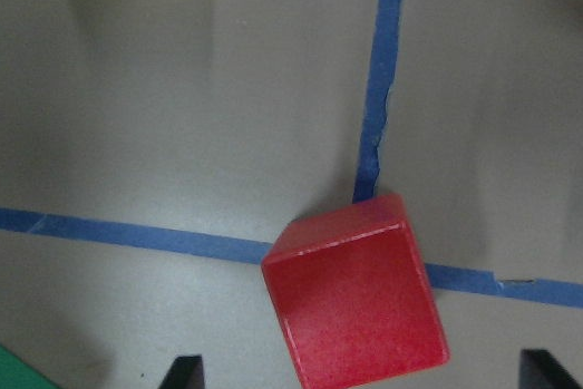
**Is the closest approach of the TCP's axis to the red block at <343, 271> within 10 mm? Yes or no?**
no

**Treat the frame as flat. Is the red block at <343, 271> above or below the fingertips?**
above

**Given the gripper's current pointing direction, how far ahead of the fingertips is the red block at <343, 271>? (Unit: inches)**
0.2 in

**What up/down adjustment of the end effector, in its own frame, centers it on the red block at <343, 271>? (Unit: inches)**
1.1 in up

